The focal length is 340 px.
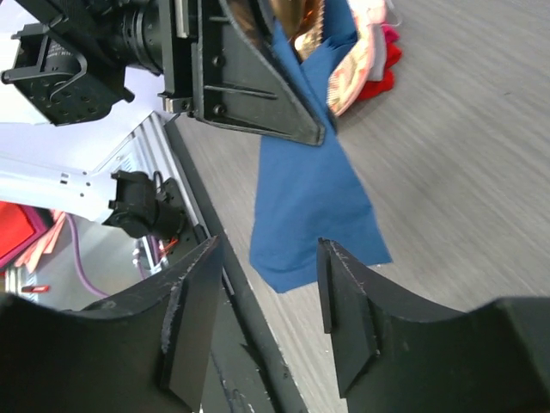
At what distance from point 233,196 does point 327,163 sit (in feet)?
1.28

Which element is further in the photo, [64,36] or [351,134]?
[351,134]

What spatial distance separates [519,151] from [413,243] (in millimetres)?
157

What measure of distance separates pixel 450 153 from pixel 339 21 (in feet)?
0.98

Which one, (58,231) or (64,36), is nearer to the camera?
(64,36)

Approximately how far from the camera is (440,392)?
0.05 meters

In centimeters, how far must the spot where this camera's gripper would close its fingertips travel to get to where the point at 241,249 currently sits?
38.7

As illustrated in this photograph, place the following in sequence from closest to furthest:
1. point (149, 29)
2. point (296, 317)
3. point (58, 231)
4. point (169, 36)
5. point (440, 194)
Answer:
point (169, 36) < point (149, 29) < point (440, 194) < point (296, 317) < point (58, 231)

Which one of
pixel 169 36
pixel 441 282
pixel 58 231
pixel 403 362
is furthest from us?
pixel 58 231

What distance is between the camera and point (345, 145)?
0.49 m

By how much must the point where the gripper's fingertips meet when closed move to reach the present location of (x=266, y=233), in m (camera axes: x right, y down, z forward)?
(-0.004, 0.001, 0.088)

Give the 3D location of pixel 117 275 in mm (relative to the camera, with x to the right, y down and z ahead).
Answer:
(-311, 136, 655)

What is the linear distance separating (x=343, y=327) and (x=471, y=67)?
18.50 inches

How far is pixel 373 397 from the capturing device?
74mm

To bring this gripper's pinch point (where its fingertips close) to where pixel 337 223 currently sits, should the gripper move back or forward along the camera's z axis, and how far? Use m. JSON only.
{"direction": "forward", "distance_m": 0.059}

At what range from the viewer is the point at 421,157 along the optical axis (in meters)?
0.43

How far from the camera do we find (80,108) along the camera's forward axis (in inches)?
11.29

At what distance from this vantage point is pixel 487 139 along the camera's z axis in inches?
15.78

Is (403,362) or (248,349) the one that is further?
(248,349)

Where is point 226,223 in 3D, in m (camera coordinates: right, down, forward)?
(-0.083, 0.029, 0.561)

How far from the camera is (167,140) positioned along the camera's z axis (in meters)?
0.72

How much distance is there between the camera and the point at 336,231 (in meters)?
0.21

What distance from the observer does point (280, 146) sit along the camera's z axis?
0.21 m

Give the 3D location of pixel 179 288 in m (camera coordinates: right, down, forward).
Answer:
(-0.025, 0.022, 0.088)

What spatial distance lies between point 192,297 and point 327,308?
0.175 ft

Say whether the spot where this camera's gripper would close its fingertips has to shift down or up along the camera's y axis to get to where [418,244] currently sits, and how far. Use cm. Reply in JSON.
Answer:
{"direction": "down", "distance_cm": 2.8}

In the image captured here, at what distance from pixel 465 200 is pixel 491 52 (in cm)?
20.6
